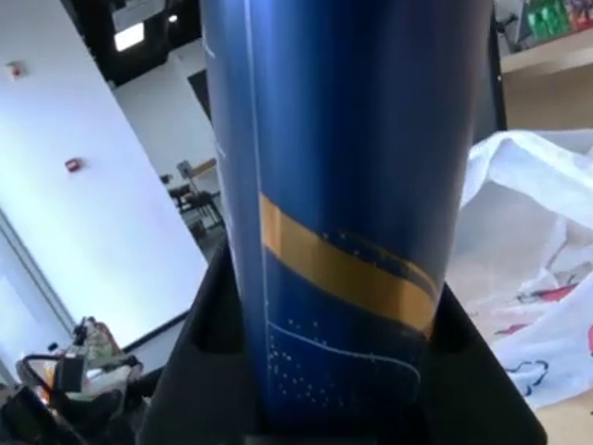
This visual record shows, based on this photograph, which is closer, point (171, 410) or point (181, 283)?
point (171, 410)

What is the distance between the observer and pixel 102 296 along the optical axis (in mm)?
3226

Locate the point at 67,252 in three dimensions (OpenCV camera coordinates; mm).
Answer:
(-1558, 211, 3139)

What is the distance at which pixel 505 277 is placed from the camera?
548mm

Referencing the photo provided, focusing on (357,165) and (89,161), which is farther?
(89,161)

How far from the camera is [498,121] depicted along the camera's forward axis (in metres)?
0.60

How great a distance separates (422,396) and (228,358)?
0.03 m

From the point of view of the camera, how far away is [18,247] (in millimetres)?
3041

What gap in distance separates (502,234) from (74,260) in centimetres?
312.0

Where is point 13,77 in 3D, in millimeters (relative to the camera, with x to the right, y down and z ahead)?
(-1797, -921, 2929)

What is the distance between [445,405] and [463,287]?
532 mm

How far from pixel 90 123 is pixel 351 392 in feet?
11.07

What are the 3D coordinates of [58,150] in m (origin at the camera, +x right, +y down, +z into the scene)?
(-1.565, -0.474, 3.046)

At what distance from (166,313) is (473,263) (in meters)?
3.03

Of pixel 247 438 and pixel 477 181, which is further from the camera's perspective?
pixel 477 181

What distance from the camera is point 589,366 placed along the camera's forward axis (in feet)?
1.15

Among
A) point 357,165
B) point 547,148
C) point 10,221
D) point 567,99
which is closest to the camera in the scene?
point 357,165

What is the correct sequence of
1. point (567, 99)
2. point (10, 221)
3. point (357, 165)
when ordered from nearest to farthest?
point (357, 165) → point (567, 99) → point (10, 221)

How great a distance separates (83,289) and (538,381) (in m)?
3.30

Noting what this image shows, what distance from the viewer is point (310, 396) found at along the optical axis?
0.06 meters

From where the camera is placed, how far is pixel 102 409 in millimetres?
514

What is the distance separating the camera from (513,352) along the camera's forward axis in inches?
15.58

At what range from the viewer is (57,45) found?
296.6 cm
